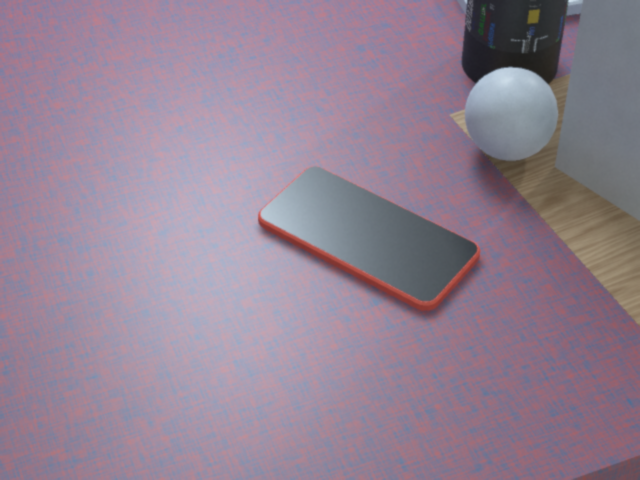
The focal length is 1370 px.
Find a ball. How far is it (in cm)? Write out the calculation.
Position in the image: (511, 114)
Endpoints: (465, 114), (557, 114)
Apparent size = 557 - 465 = 92 px
True size ≈ 6.5 cm
Distance from the camera = focal length * true size / apparent size = 1370 * 6.5 / 92 = 96.8 cm
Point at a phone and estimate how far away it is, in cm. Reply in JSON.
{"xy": [370, 237], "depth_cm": 93.7}
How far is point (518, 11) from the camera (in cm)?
100.5
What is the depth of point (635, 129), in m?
0.92
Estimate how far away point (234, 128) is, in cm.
103.0
